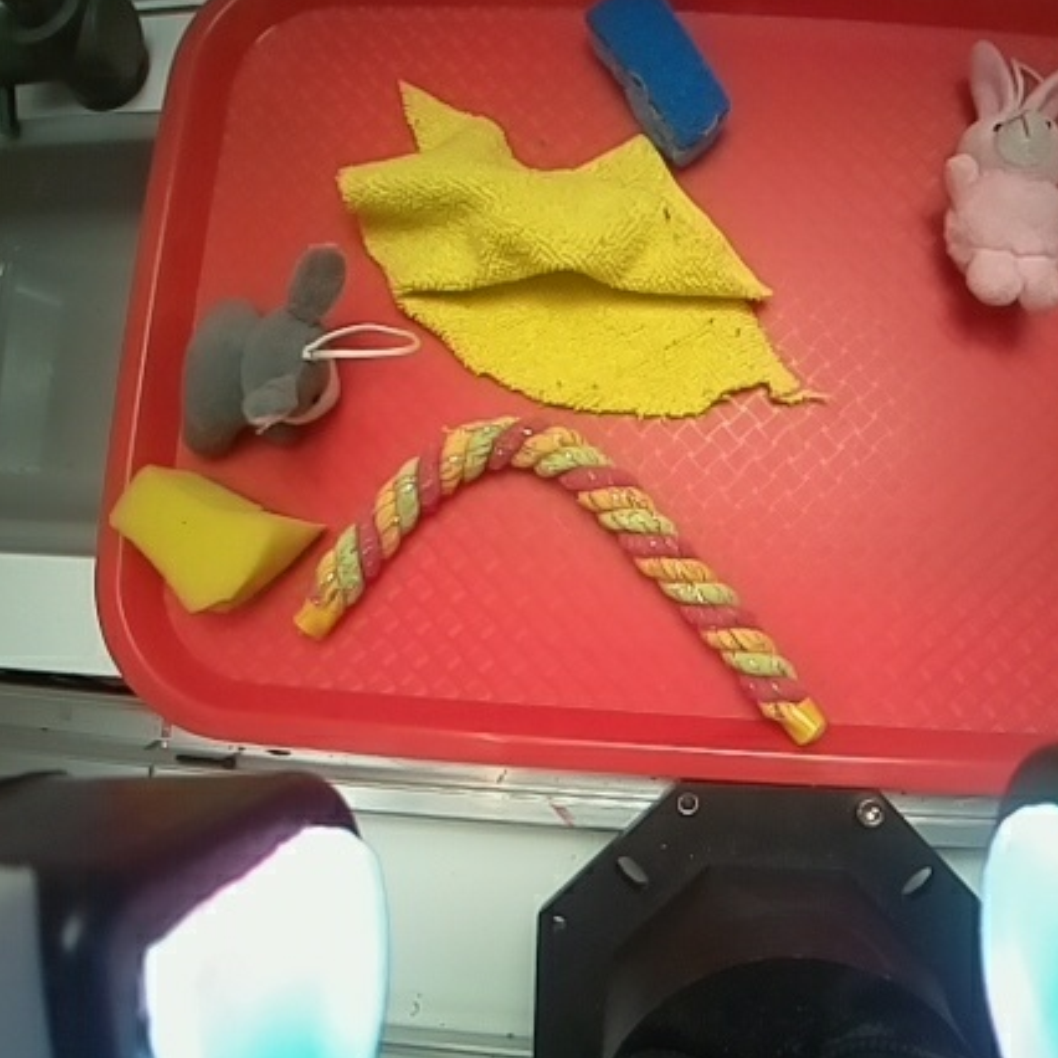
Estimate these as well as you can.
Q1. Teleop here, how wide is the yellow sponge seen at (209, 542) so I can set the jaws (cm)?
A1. Approx. 5.9 cm

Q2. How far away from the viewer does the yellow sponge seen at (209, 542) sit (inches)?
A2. Approx. 10.9 in

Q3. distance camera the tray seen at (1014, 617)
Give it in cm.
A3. Approx. 29.3 cm

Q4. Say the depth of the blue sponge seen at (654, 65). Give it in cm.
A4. Approx. 30.1 cm

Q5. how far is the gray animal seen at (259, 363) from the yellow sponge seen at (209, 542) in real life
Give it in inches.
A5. Approx. 2.5 in

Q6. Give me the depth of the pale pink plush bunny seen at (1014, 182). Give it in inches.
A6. Approx. 11.3 in

